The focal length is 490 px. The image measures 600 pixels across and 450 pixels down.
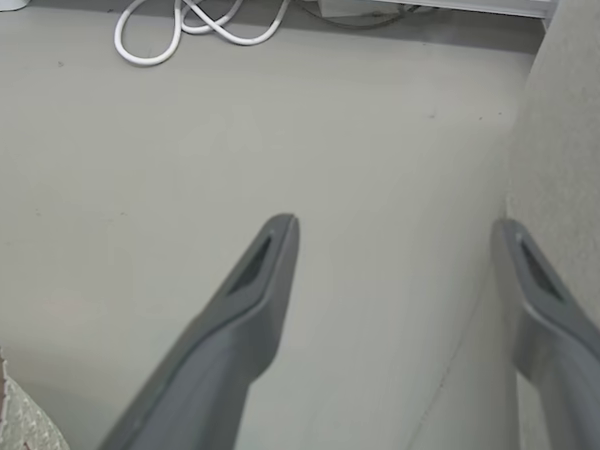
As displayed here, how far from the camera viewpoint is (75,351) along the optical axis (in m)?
0.391

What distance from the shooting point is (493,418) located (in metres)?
0.329

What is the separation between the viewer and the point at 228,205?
465 mm

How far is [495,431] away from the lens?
32.3 centimetres

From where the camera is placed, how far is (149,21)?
0.651 metres

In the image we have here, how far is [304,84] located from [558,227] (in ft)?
1.374

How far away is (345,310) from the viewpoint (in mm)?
391

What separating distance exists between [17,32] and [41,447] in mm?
565

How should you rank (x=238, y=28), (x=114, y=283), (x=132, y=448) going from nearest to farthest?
(x=132, y=448) < (x=114, y=283) < (x=238, y=28)

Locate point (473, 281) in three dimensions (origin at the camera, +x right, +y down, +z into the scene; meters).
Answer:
(0.144, 0.048, 0.395)

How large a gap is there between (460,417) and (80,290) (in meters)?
0.307

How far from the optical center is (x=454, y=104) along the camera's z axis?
20.84 inches

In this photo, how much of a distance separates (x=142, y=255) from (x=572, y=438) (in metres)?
0.413

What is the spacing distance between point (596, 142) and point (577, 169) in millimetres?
18

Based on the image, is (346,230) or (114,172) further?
(114,172)

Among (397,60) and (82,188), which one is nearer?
(82,188)

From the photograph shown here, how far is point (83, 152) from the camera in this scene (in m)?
0.516

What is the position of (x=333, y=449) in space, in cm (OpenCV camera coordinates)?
(2.2, 15.0, 33.2)

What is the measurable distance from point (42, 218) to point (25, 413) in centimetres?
25.4

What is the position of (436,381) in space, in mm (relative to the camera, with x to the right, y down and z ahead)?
(98, 115, 350)

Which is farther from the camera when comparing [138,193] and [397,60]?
[397,60]

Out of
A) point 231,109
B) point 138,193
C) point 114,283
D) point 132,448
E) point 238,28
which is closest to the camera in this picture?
point 132,448

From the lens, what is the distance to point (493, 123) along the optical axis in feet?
1.666
